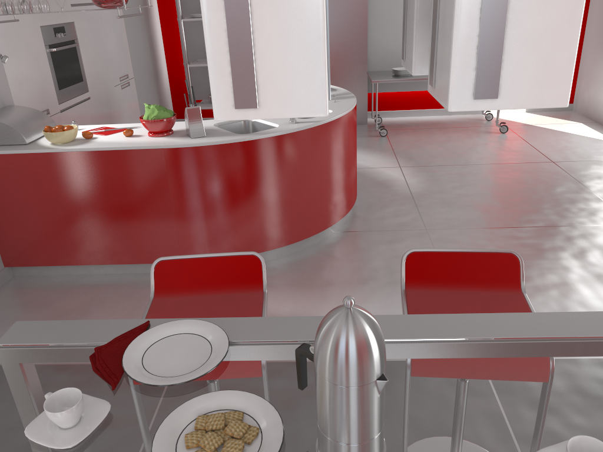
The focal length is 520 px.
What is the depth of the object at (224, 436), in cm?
87.1
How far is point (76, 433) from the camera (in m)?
0.91
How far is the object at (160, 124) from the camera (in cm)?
330.2
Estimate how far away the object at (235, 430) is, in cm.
87.4
